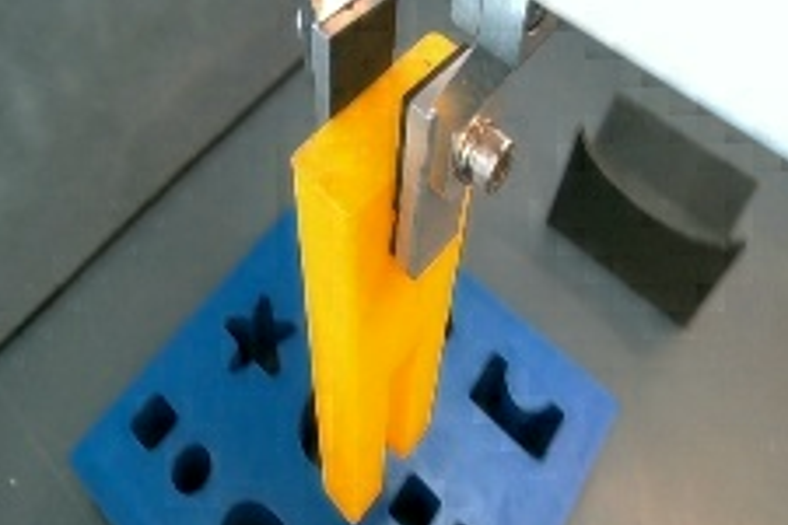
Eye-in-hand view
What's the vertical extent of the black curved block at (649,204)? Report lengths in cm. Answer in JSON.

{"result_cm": 6.5}

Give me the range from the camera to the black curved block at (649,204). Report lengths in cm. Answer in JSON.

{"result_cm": 45.0}

